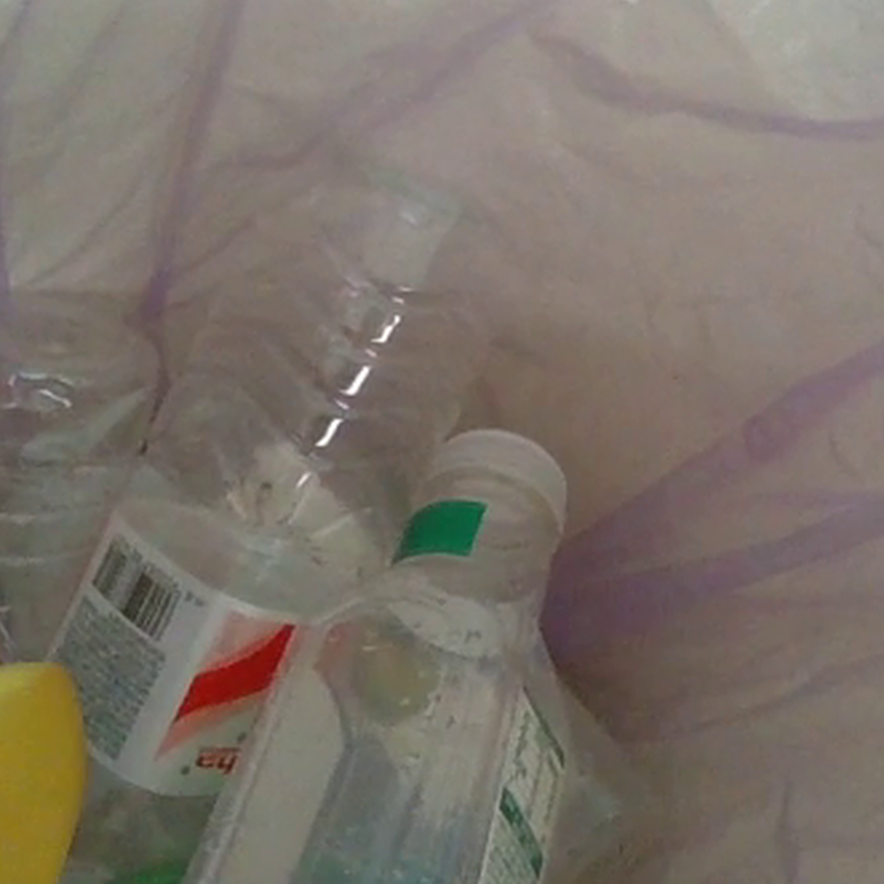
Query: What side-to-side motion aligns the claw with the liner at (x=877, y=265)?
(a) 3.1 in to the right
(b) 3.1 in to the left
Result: a
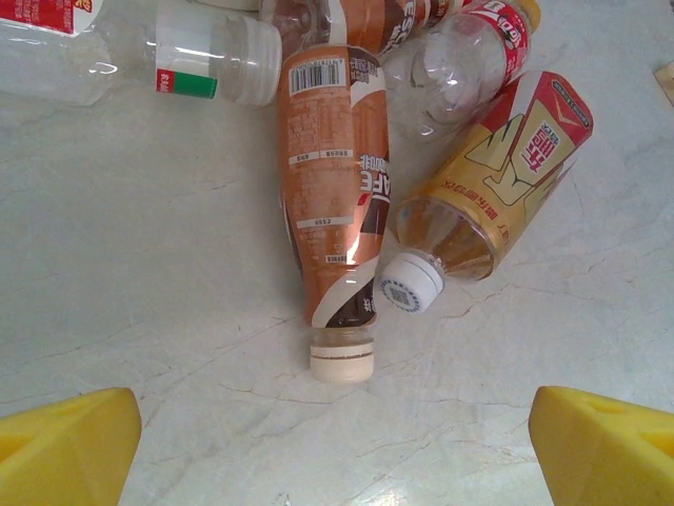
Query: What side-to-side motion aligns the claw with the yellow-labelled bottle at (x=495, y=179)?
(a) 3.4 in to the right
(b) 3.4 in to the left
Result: a
